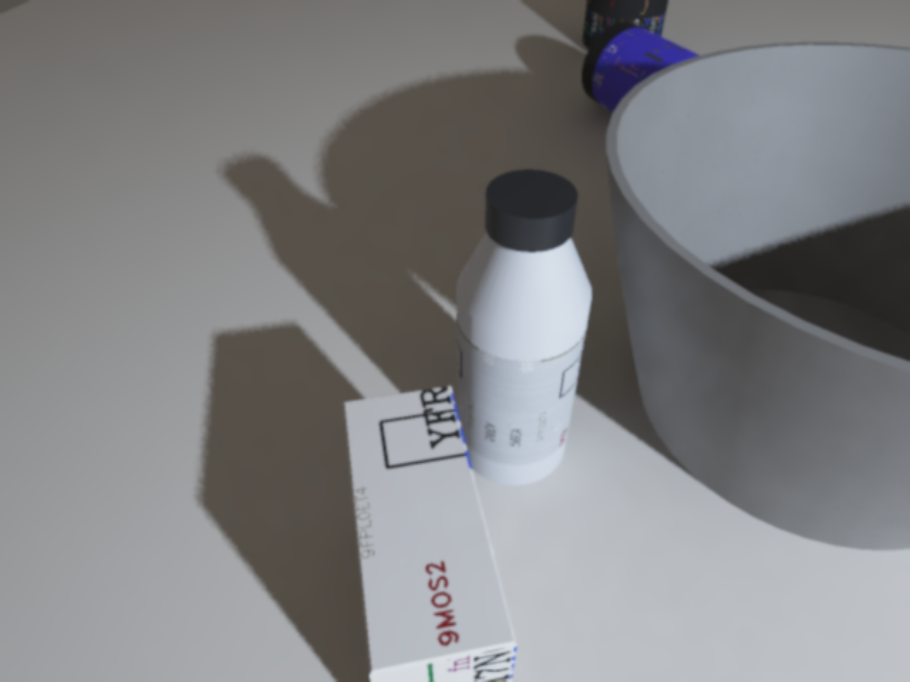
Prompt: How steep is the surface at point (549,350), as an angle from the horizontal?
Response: 90°

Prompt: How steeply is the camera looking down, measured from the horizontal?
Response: 44°

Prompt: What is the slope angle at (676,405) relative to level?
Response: 74°

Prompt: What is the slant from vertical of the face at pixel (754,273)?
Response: 17°

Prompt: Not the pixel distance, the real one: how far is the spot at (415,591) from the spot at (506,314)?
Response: 9.4 cm

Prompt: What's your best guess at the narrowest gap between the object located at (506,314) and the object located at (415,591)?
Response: 1.5 cm

